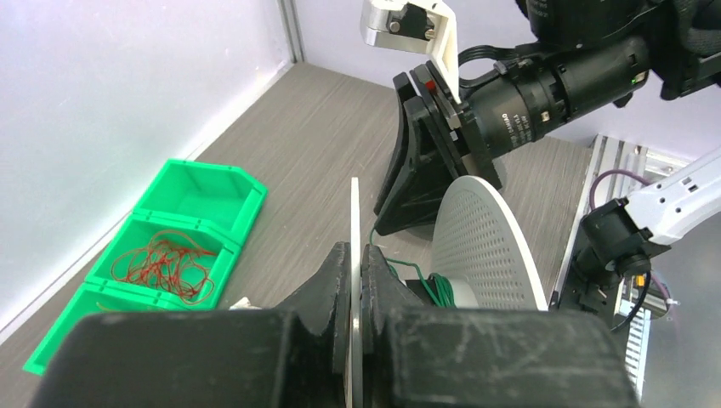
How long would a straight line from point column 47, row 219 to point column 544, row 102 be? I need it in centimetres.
72.1cm
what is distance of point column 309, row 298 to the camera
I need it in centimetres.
8.6cm
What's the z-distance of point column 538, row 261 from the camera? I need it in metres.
0.586m
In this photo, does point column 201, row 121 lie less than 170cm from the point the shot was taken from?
yes
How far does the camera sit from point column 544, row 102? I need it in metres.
0.228m
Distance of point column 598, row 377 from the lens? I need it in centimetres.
3.0cm
